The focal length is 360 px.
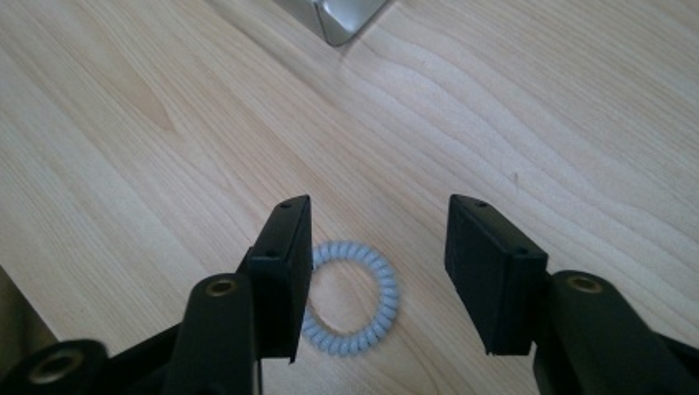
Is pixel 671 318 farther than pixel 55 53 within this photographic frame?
No

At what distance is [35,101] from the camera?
214 mm

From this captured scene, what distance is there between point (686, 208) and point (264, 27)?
231mm

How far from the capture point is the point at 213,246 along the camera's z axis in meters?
0.18

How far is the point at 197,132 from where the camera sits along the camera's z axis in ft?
0.65

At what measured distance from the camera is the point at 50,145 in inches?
8.15

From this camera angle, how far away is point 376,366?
0.543 feet

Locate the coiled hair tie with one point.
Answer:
(355,298)

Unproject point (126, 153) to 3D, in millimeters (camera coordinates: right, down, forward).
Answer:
(-125, -25, 200)

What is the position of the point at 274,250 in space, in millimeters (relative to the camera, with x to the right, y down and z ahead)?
(-15, 11, 75)

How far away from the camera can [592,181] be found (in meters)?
0.17

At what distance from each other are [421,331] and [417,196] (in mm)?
64

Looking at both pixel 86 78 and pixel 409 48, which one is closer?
pixel 409 48

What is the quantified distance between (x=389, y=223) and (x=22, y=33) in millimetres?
257

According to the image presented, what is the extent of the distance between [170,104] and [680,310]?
0.27 m

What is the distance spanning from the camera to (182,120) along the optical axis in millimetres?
200

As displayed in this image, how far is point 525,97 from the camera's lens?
0.589 ft

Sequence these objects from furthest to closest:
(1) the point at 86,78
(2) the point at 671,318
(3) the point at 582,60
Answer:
1. (1) the point at 86,78
2. (3) the point at 582,60
3. (2) the point at 671,318
